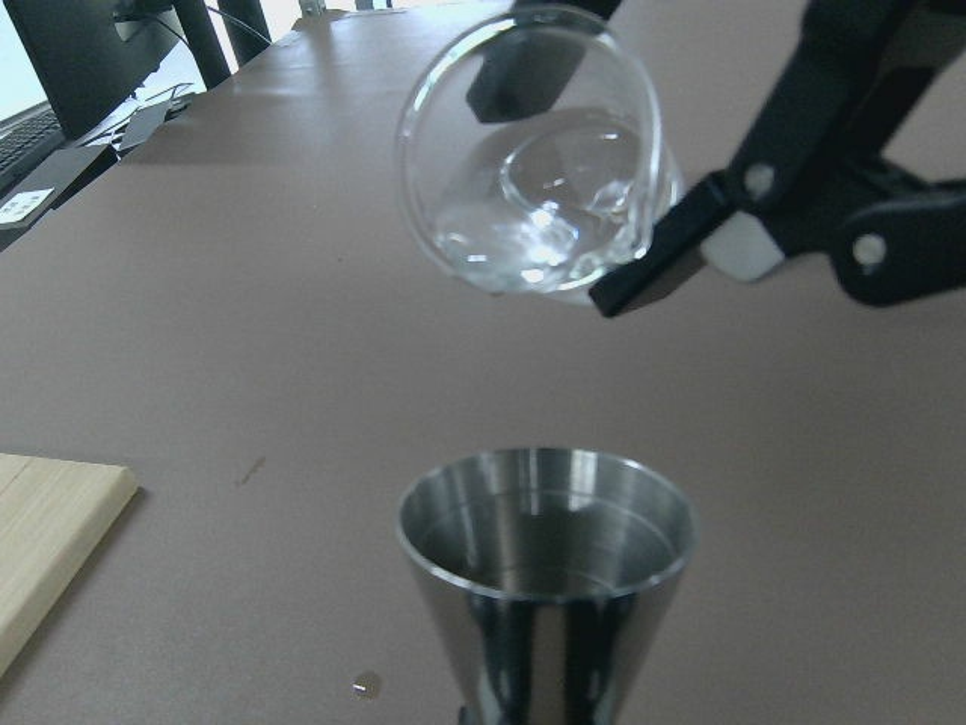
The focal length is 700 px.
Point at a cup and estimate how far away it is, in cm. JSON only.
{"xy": [538, 172], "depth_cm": 13.9}
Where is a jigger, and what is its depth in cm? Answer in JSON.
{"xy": [548, 552], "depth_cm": 13.6}
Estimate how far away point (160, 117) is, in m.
1.044
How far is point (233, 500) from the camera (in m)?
0.376
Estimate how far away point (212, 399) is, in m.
0.442
